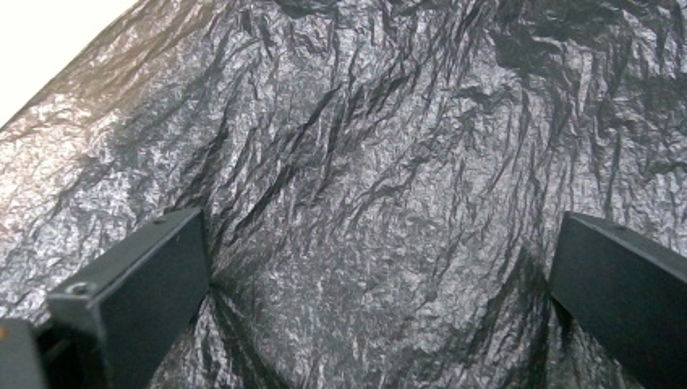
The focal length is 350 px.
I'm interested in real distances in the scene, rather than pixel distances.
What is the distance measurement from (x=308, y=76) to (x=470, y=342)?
0.101m

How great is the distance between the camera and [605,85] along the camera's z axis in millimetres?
127

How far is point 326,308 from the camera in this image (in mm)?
101

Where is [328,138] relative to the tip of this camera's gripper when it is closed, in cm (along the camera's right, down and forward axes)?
(-1.4, -2.5, 0.5)

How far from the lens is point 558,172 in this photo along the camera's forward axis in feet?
0.374

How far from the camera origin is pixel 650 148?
11.7 centimetres

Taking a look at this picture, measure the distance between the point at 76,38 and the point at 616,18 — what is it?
0.703ft

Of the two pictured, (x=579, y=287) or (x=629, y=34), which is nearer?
(x=579, y=287)

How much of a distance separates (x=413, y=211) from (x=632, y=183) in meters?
0.071

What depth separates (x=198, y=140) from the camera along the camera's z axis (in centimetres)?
11.6

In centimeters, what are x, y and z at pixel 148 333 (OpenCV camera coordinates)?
(-3.5, 2.5, 6.2)

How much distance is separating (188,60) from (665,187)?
169mm

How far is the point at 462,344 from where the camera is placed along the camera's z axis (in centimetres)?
9.7

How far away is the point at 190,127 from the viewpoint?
11.9 centimetres

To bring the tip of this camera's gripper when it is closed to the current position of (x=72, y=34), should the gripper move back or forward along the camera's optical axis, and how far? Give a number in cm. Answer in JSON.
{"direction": "forward", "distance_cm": 2.7}

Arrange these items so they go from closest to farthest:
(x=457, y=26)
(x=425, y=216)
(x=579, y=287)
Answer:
(x=579, y=287), (x=425, y=216), (x=457, y=26)

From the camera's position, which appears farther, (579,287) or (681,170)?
(681,170)

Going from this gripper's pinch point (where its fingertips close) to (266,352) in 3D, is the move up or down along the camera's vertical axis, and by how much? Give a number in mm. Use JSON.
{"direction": "down", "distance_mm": 37}

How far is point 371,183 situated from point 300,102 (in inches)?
1.48

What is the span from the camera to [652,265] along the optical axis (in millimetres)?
60

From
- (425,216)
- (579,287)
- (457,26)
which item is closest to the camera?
(579,287)

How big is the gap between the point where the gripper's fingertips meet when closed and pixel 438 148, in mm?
32

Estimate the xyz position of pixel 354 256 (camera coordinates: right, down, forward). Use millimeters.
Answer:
(3, 19, 108)

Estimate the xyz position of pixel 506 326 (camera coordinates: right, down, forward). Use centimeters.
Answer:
(4.6, 3.7, 9.8)

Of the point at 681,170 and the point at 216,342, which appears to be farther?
the point at 681,170

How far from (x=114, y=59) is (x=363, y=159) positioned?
0.104 metres

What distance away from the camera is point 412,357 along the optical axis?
0.316ft
